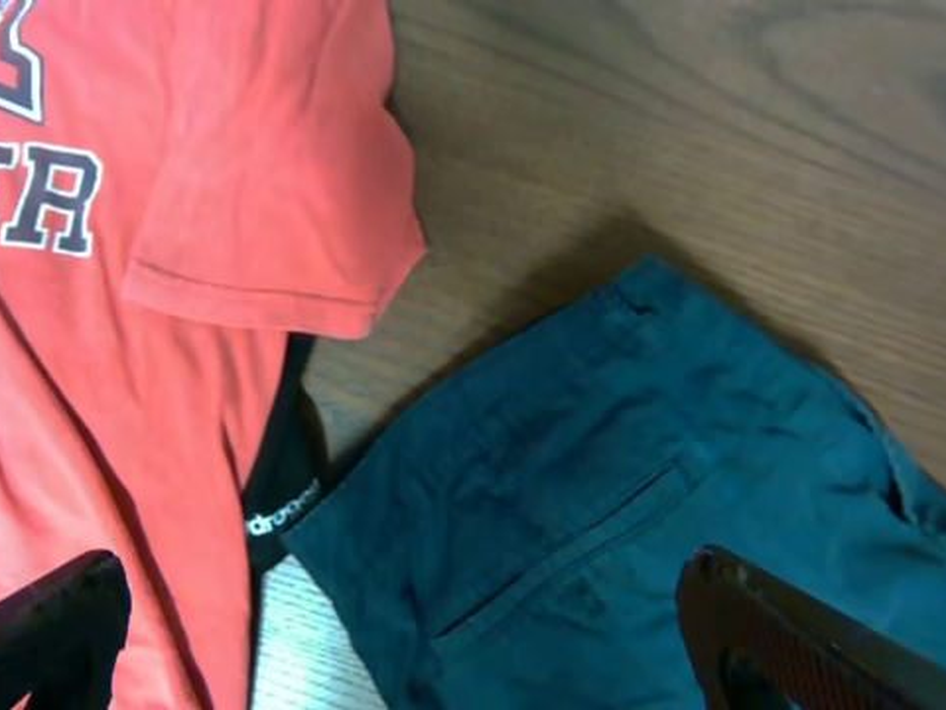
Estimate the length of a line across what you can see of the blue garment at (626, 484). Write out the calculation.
Actual span ≈ 27.6 cm
Edges: (339, 487), (930, 481)
Span in the image = √((930 − 339)² + (487 − 481)²) = 591 px
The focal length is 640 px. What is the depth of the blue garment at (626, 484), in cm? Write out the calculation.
Depth = focal length × actual span / span in the image = 640 × 27.6 / 591 = 29.9 cm
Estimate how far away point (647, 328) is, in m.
0.286
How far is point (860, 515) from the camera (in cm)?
28.4
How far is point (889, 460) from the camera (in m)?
0.286
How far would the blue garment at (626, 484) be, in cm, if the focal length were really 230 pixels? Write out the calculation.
Depth = focal length × actual span / span in the image = 230 × 27.6 / 591 = 10.7 cm
